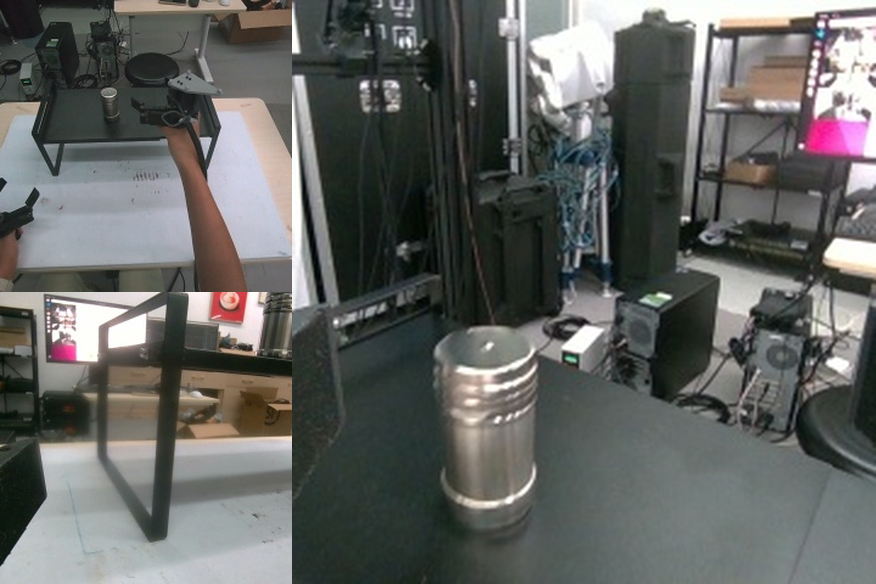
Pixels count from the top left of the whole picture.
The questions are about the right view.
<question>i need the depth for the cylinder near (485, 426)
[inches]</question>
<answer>8.1</answer>
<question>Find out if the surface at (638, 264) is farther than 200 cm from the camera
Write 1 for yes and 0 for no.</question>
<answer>1</answer>
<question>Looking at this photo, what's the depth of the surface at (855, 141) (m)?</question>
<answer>1.391</answer>
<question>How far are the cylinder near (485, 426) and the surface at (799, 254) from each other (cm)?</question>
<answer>275.6</answer>
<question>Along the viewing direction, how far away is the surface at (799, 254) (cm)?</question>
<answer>271.7</answer>
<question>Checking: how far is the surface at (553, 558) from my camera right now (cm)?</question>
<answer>21.4</answer>
